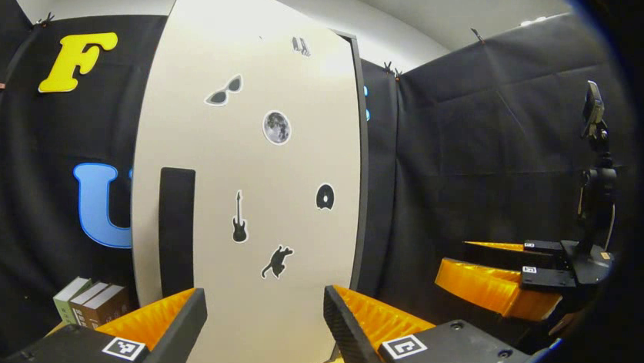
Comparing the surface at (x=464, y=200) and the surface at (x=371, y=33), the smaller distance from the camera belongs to the surface at (x=464, y=200).
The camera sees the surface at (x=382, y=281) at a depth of 101.5 cm.
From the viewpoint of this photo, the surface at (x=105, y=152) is 50.2 cm away.
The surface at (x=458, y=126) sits 86.5 cm from the camera.
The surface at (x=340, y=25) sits 117.1 cm from the camera.
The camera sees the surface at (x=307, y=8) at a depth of 107.5 cm.
